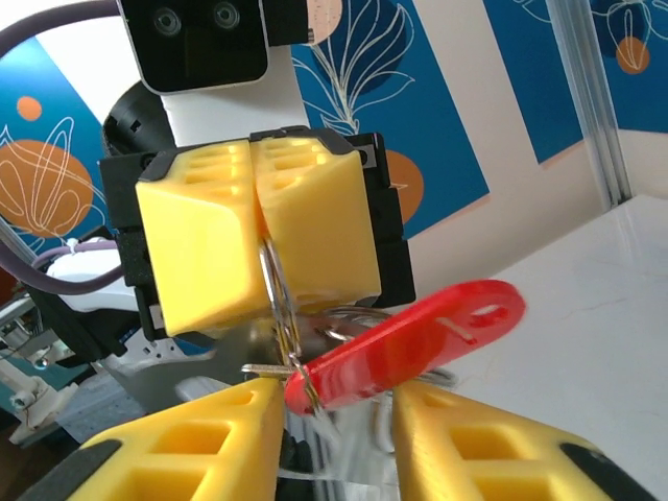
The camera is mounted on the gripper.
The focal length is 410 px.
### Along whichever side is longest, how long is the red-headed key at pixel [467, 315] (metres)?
approx. 0.040 metres

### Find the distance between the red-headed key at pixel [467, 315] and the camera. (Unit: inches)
approx. 2.7 inches

